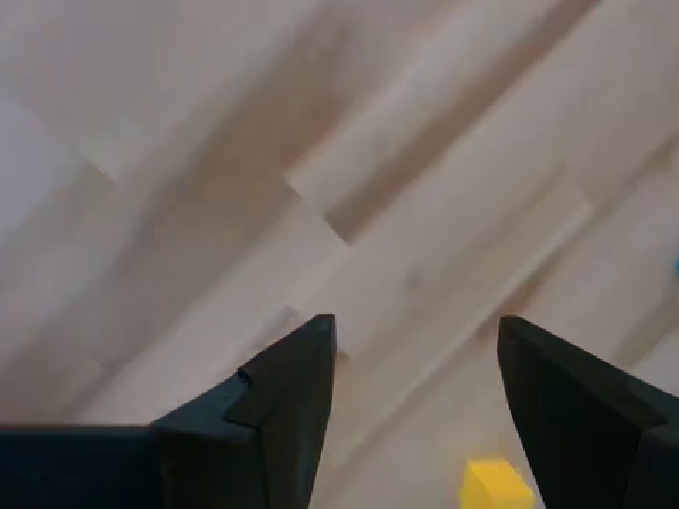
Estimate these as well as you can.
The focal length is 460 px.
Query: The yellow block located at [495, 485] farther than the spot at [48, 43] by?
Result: 98 millimetres
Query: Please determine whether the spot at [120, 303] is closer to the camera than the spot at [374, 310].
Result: yes
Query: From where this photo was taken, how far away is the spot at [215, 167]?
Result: 193 millimetres
